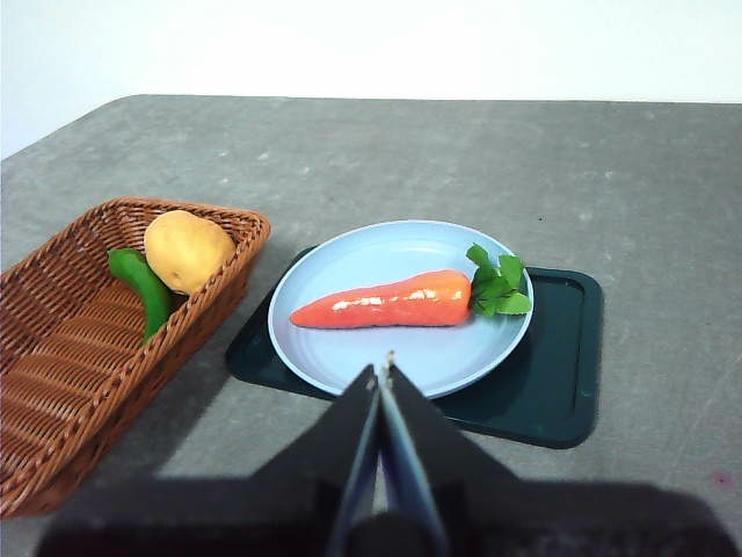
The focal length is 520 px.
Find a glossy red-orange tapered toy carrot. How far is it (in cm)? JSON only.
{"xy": [431, 298], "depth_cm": 37.3}
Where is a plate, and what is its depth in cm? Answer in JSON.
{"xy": [442, 359], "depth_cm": 37.2}
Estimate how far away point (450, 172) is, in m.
0.59
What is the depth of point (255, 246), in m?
0.42
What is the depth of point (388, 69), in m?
0.76
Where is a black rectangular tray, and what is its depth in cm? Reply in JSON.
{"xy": [539, 397], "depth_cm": 34.1}
